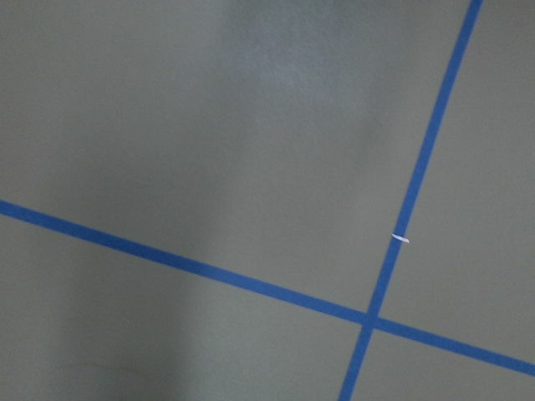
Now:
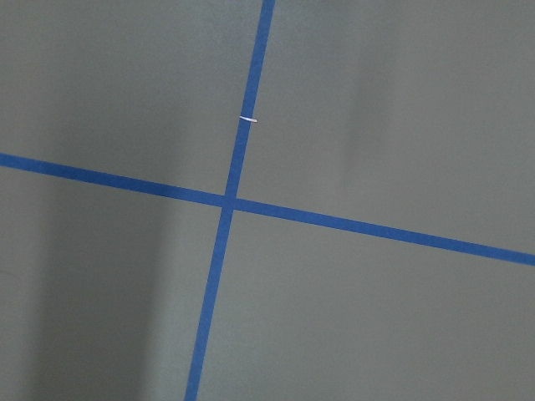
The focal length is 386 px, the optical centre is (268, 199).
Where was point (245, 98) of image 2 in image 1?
[400, 216]
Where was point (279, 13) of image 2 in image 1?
[443, 137]
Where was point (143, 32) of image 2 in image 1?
[310, 140]
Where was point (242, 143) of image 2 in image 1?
[391, 262]
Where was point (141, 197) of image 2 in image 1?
[284, 306]
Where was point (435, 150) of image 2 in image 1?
out of view
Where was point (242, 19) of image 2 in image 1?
[406, 139]
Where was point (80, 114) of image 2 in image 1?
[237, 215]
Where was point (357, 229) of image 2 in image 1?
[492, 361]
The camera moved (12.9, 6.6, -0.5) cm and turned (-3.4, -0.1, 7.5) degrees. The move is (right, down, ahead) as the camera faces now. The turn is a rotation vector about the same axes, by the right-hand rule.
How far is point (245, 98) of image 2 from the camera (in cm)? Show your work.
In image 1: (400, 216)
Lens distortion: small
With the camera's turn undone = (400, 216) rotated by (3.4, 0.1, -7.5) degrees = (400, 176)
Parallax in x = 400 - 245 = 155 px
Pixels from centre = 400 - 268 = 132 px
Depth = (focal length · move right - pixels from centre · move ahead) / parallax = (386 · 12.9 - 132 · (-0.5)) / 155 = (4979.4 - (-66)) / 155 = 5045.4 / 155 = 32.6 cm
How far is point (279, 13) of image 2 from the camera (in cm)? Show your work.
In image 1: (443, 137)
Lens distortion: small
With the camera's turn undone = (443, 137) rotated by (3.4, 0.1, -7.5) degrees = (435, 90)
Parallax in x = 435 - 279 = 156 px
Pixels from centre = 435 - 268 = 167 px
Depth = (focal length · move right - pixels from centre · move ahead) / parallax = (386 · 12.9 - 167 · (-0.5)) / 156 = (4979.4 - (-83.5)) / 156 = 5062.9 / 156 = 32.5 cm
